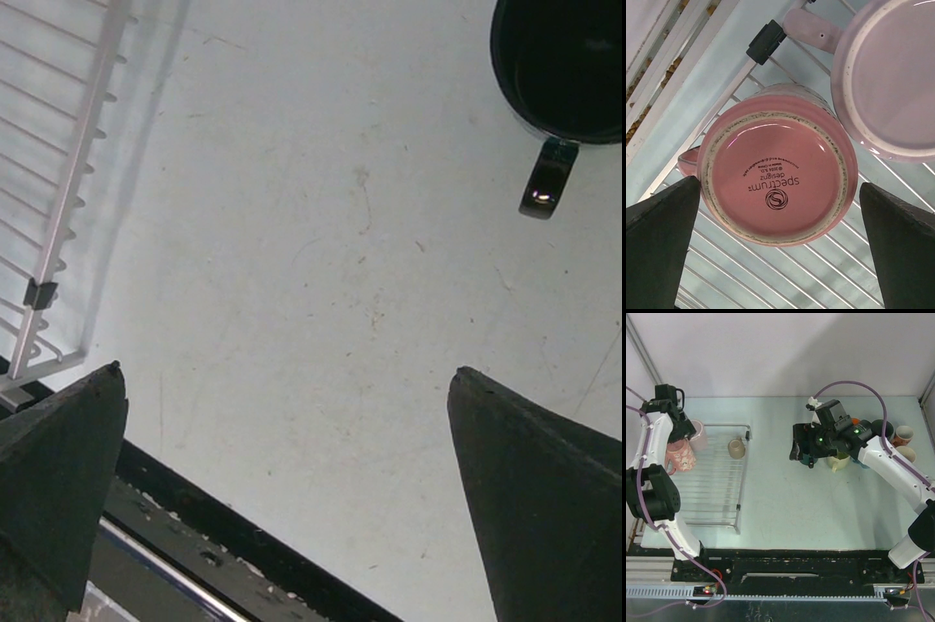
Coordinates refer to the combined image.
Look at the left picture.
Q: What's the camera's distance to the dark green cup at column 618, row 63? Answer in inches.
A: 11.0
Q: Is the dark green cup at column 618, row 63 to your left, gripper-wise?
A: no
